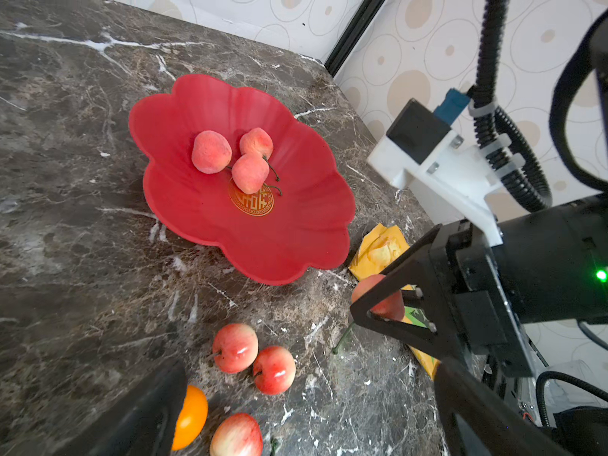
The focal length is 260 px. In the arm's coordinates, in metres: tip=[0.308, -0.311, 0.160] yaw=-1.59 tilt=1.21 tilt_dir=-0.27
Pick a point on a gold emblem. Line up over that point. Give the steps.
Gold emblem: pixel (252, 203)
Spot straight below the gripper: (203, 407)
Gap right in the picture ≈ 0.008 m
Gap up in the picture ≈ 0.196 m
Picture right, in the arm's axes = (cos(yaw), sin(yaw)) = (cos(-1.59), sin(-1.59)) = (-0.019, -1.000)
Picture up, in the arm's axes = (-sin(yaw), cos(yaw)) = (1.000, -0.019)
Move = gap right * picture right + gap up * picture up = 0.008 * (-0.019, -1.000) + 0.196 * (1.000, -0.019) = (0.196, -0.012) m
New position = tip + move = (0.308, -0.311) + (0.196, -0.012) = (0.504, -0.323) m
Length of the move = sqrt(0.196^2 + (-0.012)^2) = 0.196 m
Lined up before moving (within 0.02 m)? 0.196 >= 0.02, so no
